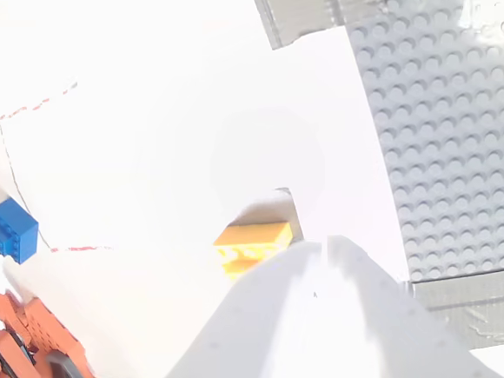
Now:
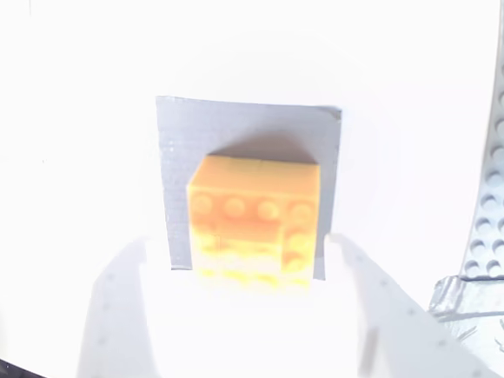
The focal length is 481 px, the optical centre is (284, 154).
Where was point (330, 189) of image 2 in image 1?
[300, 235]
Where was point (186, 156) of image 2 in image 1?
[218, 228]
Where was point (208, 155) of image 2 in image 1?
[227, 226]
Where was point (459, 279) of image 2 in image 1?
[410, 282]
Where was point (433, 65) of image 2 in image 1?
[332, 149]
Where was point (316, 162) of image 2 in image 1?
[287, 220]
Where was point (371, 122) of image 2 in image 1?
[308, 192]
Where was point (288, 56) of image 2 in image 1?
[250, 164]
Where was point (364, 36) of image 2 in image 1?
[286, 142]
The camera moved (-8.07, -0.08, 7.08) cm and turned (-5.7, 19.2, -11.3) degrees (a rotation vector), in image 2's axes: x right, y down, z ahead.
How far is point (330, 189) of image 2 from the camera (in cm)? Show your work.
Same point in image 1: (300, 235)
Lens distortion: small
With the camera's turn undone = (300, 235) rotated by (5.7, -19.2, 11.3) degrees = (124, 174)
Disparity in x = 124 − 330 = -206 px
Pixels from centre = 124 − 284 = -160 px
Depth = (focal length × move right − pixels from centre × move ahead) / disparity = (481 × (-8.07) − (-160) × 7.08) / (-206) = (-3881.67 − (-1132.8)) / (-206) = -2748.87 / (-206) = 13.3 cm
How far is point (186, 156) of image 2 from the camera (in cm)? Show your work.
Same point in image 1: (218, 228)
Lens distortion: small
With the camera's turn undone = (218, 228) rotated by (5.7, -19.2, 11.3) degrees = (31, 152)
Disparity in x = 31 − 186 = -155 px
Pixels from centre = 31 − 284 = -253 px
Depth = (focal length × move right − pixels from centre × move ahead) / disparity = (481 × (-8.07) − (-253) × 7.08) / (-155) = (-3881.67 − (-1791.24)) / (-155) = -2090.43 / (-155) = 13.5 cm
